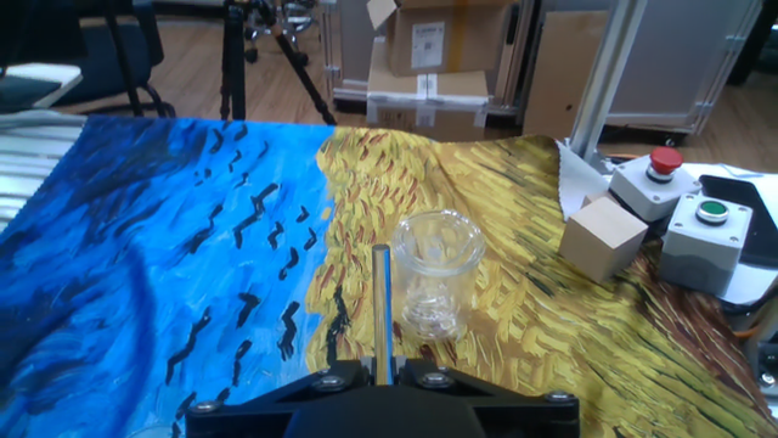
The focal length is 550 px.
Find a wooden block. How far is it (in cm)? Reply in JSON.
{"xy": [603, 236], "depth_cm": 57.4}
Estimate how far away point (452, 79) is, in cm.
180.5
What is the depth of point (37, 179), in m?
0.707
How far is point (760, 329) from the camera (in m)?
0.511
